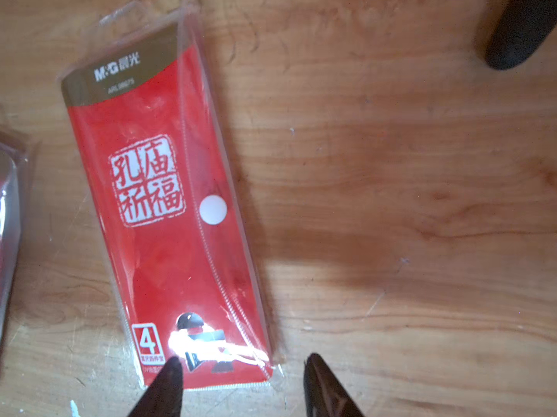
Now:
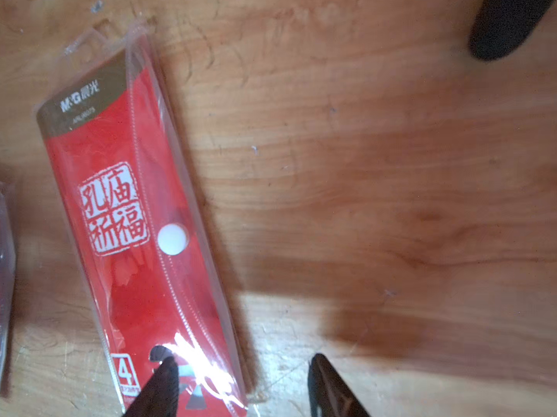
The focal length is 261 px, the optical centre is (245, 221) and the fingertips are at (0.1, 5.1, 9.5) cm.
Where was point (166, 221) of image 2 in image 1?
[205, 194]
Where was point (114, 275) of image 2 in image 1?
[144, 245]
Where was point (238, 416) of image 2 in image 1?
[261, 376]
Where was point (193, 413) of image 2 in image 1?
[217, 376]
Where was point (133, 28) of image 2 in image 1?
[183, 4]
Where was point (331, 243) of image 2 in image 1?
[357, 218]
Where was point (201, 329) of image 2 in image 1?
[232, 297]
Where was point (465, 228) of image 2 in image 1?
[469, 206]
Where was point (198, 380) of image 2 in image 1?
[226, 345]
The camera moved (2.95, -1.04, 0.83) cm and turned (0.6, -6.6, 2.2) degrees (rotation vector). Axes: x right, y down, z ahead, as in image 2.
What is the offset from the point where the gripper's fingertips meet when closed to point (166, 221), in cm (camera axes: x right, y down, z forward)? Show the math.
Same point in image 1: (205, 194)
Lens distortion: small
Without the rotation = (205, 194) rotated by (-0.6, 6.6, -2.2) degrees = (234, 198)
Disparity in x = 234 - 166 = 68 px
Pixels from centre = 234 - 245 = -11 px
Depth = (focal length * move right - pixels from centre * move ahead) / disparity = (261 * 2.95 - (-11) * 0.83) / 68 = (769.95 - (-9.13)) / 68 = 779.08 / 68 = 11.5 cm
Right of the camera = (x - centre x) * depth / focal length = (166 - 245) * 11.5 / 261 = -3.5 cm
Down from the camera = (y - centre y) * depth / focal length = (221 - 221) * 11.5 / 261 = 0.0 cm
Offset = (right, down, depth) - fingertips = (-3.5, 0.0, 11.5) - (0.1, 5.1, 9.5) = (-3.6, -5.1, 2.0) cm
Between the fingers? no
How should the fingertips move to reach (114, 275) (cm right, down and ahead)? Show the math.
Same point in image 1: (144, 245)
Lens distortion: small
Without the rotation = (144, 245) rotated by (-0.6, 6.6, -2.2) degrees = (178, 250)
Disparity in x = 178 - 114 = 64 px
Pixels from centre = 178 - 245 = -67 px
Depth = (focal length * move right - pixels from centre * move ahead) / disparity = (261 * 2.95 - (-67) * 0.83) / 64 = (769.95 - (-55.61)) / 64 = 825.56 / 64 = 12.9 cm
Right of the camera: about -6.5 cm
Down from the camera: about 2.5 cm
Offset = (right, down, depth) - fingertips = (-6.5, 2.5, 12.9) - (0.1, 5.1, 9.5) = (-6.6, -2.6, 3.4) cm
Between the fingers? no
